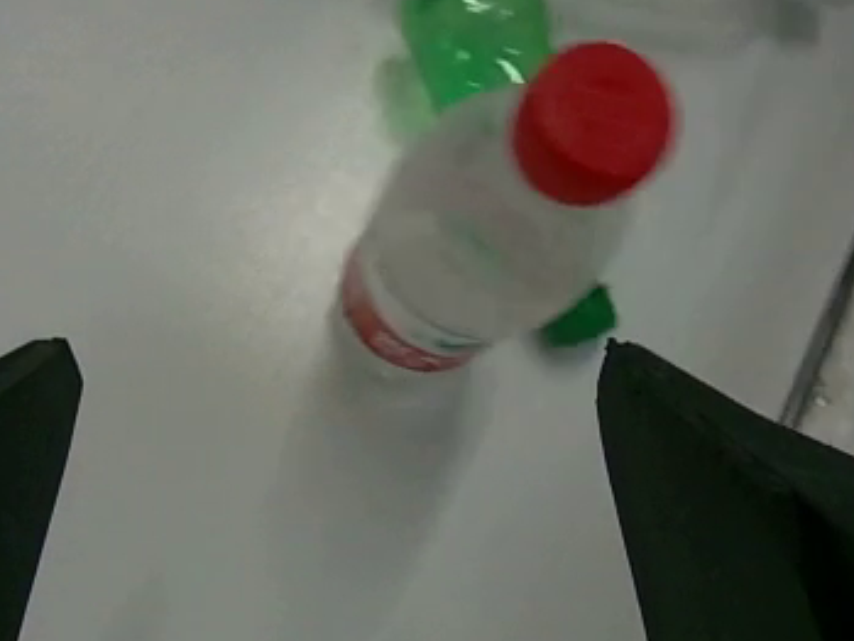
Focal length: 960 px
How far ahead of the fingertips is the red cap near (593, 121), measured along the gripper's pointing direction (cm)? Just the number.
6.0

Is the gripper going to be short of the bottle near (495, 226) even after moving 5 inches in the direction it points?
No

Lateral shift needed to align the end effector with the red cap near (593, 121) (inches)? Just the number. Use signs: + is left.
-2.0

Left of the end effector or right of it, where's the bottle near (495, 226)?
right

